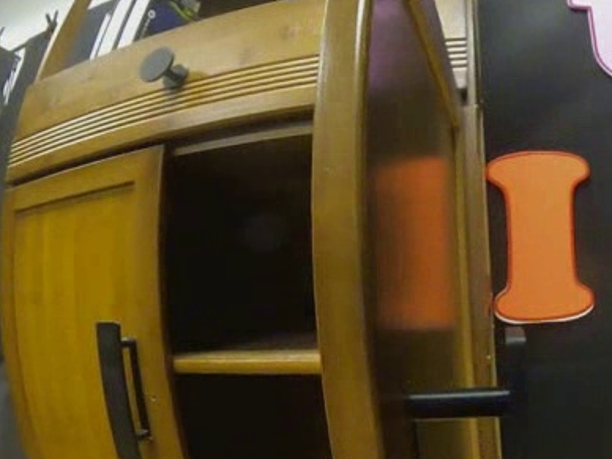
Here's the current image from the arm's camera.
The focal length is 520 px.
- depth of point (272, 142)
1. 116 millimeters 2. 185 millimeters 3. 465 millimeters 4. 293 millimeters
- 3
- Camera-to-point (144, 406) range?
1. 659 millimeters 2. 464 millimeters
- 2
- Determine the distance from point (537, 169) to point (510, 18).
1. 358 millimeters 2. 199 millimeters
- 1
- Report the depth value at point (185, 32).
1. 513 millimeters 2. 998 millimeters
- 1
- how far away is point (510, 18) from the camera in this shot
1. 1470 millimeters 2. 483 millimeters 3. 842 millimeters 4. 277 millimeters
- 3
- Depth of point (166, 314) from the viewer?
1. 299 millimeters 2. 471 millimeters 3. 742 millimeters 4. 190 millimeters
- 2
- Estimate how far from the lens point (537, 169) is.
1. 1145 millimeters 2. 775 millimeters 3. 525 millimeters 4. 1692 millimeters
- 2
